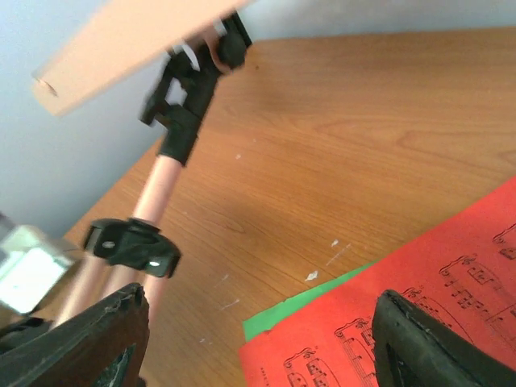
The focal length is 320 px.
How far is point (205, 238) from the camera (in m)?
0.377
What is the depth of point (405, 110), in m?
0.361
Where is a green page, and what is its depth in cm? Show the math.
Position in the image: (262, 322)
Endpoints: (244, 332), (358, 267)
Size in pixels = √((358 − 244)² + (332 − 267)²) = 131 px
Physical size ≈ 11.6 cm
Depth = focal length × physical size / size in pixels = 320 × 11.6 / 131 = 28.3 cm
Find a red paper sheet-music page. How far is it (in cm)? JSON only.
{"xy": [455, 272], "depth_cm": 23.4}
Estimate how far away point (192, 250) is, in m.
0.375
